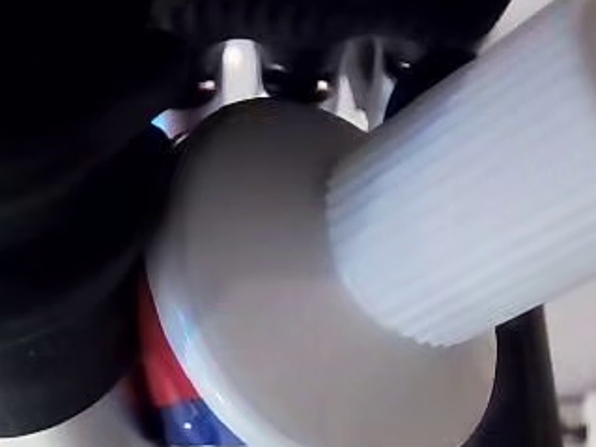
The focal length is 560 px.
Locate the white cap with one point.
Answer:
(522,159)

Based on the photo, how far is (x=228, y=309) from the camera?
95mm

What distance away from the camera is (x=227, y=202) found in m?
0.093

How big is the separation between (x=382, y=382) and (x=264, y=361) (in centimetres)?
2.2

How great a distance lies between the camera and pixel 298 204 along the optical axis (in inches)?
3.75

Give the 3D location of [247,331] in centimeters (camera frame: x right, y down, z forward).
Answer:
(-0.9, 1.9, 9.5)

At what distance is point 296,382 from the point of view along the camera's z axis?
0.095 metres

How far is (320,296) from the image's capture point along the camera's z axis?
0.100 meters

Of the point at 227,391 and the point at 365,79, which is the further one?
the point at 365,79

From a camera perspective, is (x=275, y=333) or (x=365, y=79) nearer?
(x=275, y=333)

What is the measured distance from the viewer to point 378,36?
0.390ft

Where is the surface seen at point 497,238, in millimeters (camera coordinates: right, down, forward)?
(30, 3, 88)

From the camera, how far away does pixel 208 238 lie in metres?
0.095

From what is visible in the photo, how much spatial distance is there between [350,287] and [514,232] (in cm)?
2.9

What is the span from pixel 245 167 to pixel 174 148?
0.011 m

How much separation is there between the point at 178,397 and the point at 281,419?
0.036 meters

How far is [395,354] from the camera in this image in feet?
0.333
